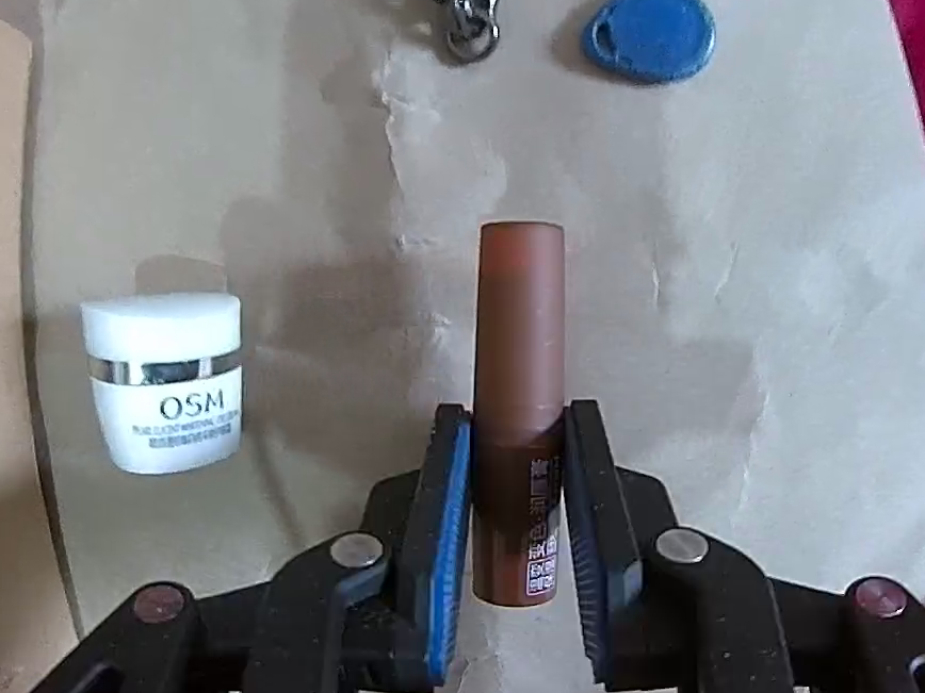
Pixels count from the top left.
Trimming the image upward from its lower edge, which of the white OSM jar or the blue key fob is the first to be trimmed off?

The white OSM jar.

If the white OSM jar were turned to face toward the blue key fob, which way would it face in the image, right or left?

Right.

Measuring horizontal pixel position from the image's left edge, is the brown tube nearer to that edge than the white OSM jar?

No.

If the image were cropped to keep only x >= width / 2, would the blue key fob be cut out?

No.

